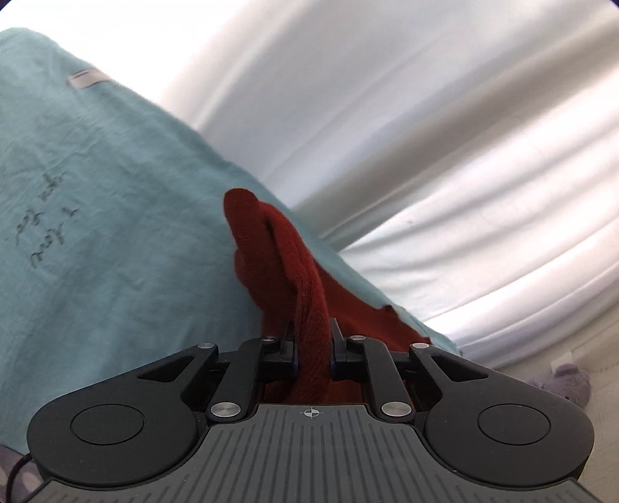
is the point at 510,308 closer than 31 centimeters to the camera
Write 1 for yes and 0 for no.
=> 0
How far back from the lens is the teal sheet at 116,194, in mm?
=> Approximately 211 millimeters.
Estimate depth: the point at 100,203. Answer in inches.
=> Approximately 7.7 inches.
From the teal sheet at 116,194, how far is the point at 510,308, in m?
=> Approximately 0.814 meters.
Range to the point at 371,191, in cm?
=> Approximately 39.7 centimeters.
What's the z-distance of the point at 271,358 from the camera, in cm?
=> Approximately 9.2 centimeters.
